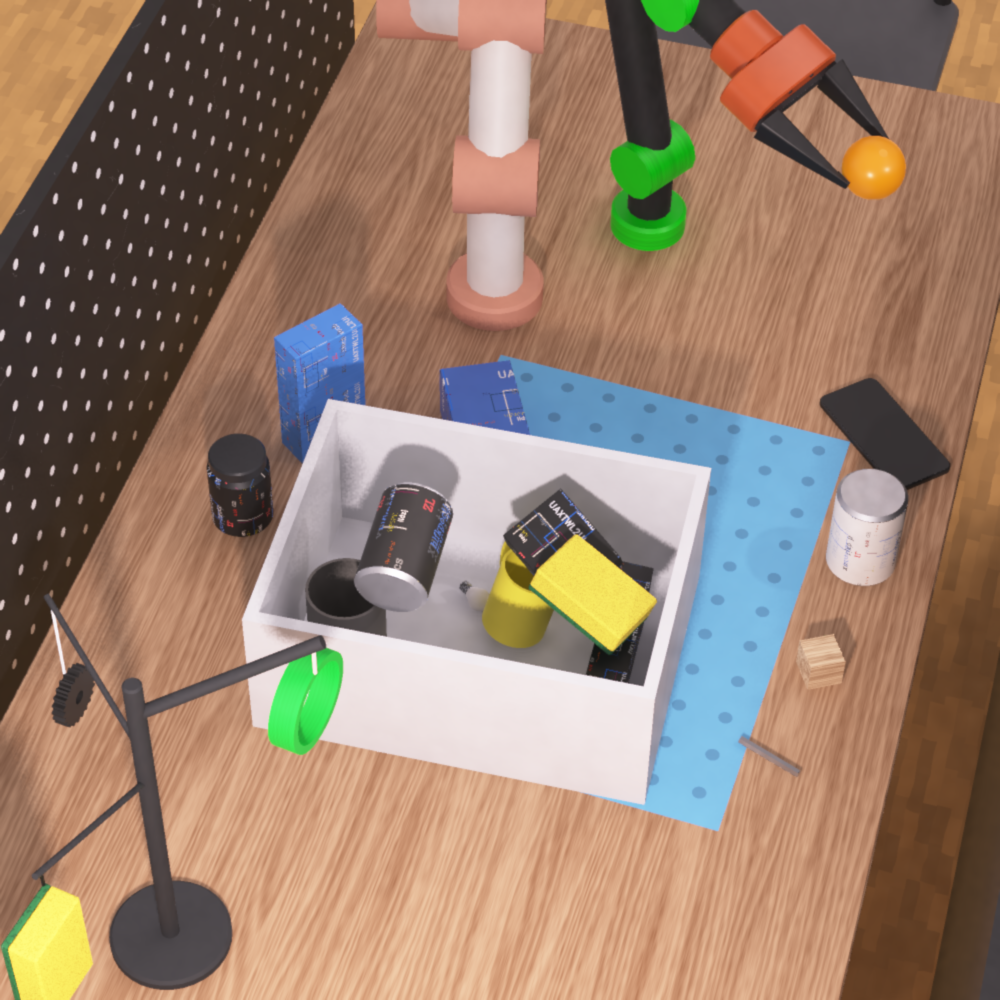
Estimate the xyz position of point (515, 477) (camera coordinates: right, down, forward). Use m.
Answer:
(0.016, -0.023, 2.629)

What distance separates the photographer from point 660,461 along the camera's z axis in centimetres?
257.4

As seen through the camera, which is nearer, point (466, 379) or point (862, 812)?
point (862, 812)

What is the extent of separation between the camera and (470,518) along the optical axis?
2693 mm

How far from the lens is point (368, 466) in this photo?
2.670 m

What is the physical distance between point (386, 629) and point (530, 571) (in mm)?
157

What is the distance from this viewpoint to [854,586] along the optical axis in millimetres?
2690

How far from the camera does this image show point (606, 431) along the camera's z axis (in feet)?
9.295

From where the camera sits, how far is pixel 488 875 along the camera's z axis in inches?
96.27

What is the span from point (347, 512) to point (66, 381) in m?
0.327

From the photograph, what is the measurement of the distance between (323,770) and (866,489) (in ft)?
2.061

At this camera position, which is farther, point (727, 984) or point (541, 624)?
point (541, 624)

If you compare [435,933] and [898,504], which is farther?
[898,504]

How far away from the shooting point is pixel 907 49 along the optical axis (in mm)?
3772

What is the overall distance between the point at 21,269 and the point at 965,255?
1160 mm

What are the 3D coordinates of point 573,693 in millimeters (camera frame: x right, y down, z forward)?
(69, 182, 2396)

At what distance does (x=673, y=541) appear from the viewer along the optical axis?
2.645 meters

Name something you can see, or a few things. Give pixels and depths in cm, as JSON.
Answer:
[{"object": "sponge", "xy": [48, 948], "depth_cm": 203.1}, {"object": "can", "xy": [404, 547], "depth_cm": 247.3}]
